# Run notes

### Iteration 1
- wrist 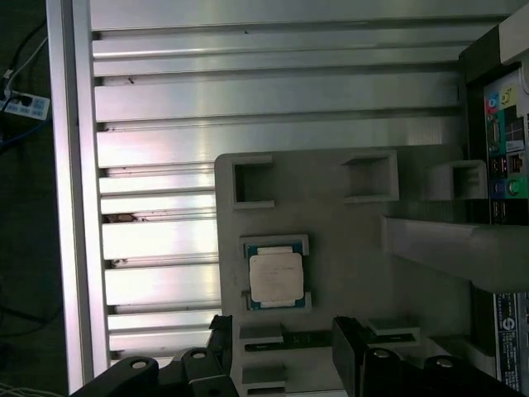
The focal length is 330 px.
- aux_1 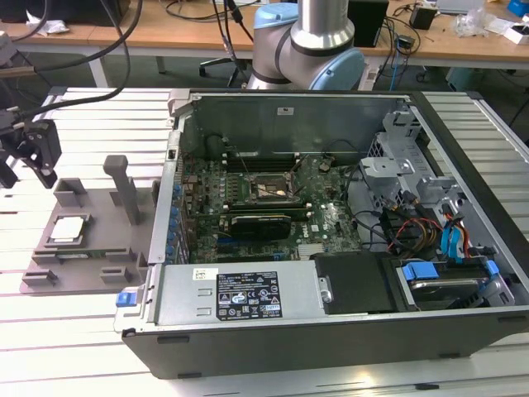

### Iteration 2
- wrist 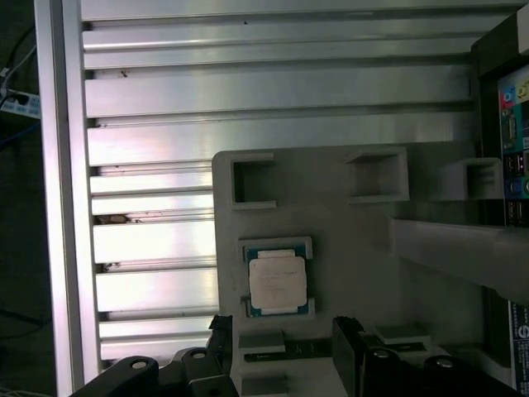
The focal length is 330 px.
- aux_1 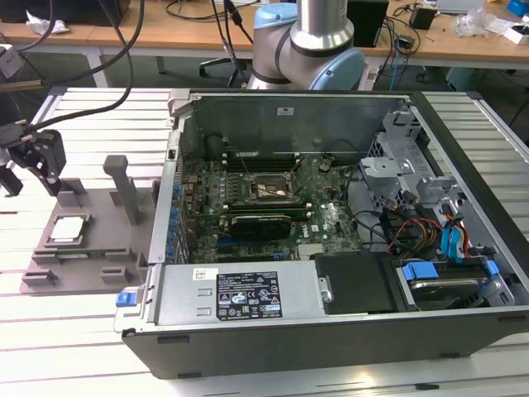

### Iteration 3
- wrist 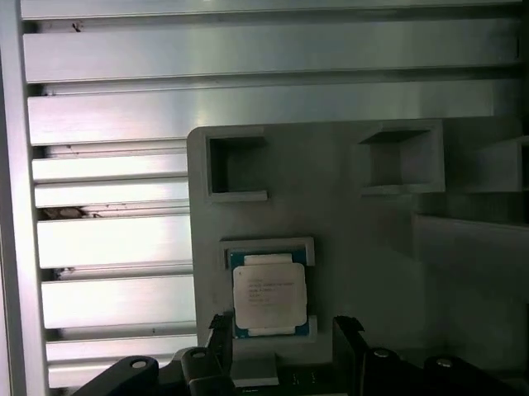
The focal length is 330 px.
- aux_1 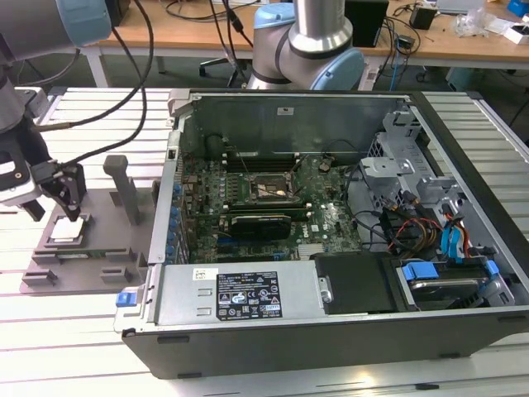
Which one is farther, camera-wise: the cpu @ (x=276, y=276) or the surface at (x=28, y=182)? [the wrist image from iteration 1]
the surface at (x=28, y=182)
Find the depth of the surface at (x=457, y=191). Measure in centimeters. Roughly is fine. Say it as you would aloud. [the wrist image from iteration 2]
twenty-three centimetres
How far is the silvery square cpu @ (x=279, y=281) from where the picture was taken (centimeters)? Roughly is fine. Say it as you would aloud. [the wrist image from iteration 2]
twenty-five centimetres
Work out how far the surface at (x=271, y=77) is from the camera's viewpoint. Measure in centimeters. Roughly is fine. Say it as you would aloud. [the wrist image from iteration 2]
twenty-seven centimetres
